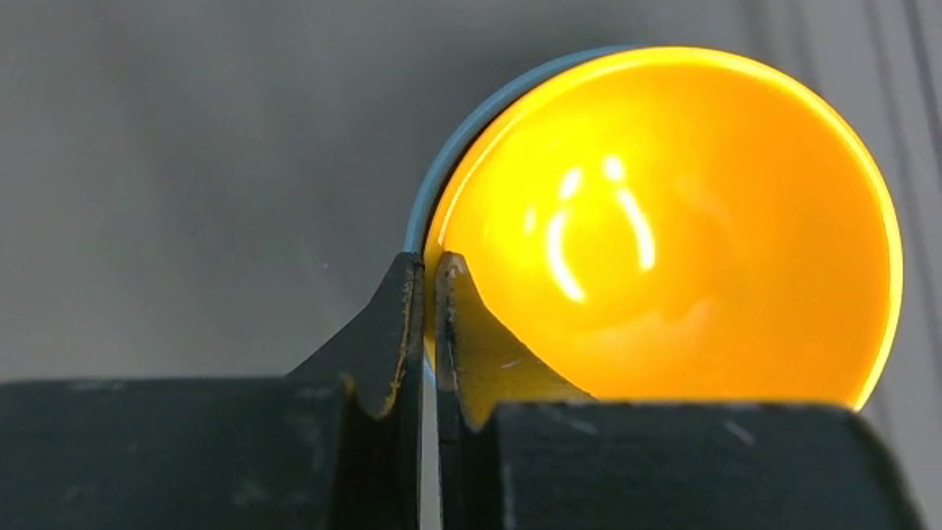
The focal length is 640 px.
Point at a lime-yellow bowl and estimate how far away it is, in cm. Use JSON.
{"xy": [674, 223], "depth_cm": 17.8}
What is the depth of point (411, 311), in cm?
10.6
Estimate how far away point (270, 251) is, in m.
0.20
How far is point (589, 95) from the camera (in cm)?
16.0
